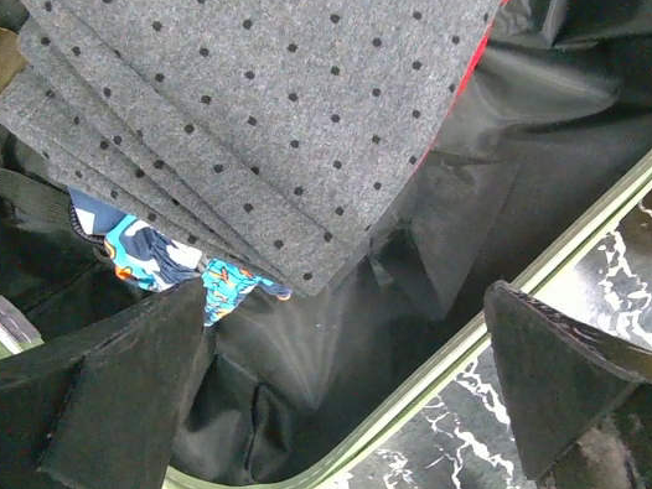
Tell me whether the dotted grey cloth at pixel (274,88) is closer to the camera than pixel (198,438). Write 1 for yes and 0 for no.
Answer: 1
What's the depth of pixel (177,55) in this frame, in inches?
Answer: 8.2 in
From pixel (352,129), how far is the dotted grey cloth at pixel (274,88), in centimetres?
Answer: 4.0 cm
